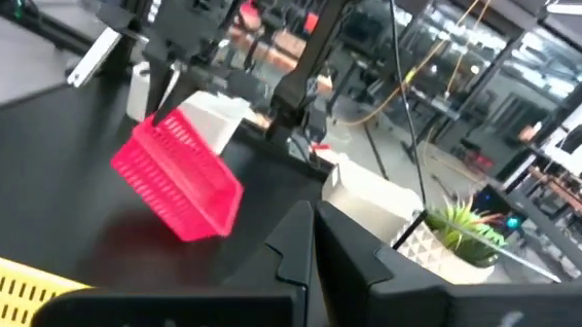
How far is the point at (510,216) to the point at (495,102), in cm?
184.1 centimetres.
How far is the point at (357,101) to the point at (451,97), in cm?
119.9 centimetres.
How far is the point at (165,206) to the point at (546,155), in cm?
410.9 centimetres.
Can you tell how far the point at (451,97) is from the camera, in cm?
427.0 centimetres.
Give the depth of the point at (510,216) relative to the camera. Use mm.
2936 millimetres.
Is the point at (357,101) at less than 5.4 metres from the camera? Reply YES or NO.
YES.
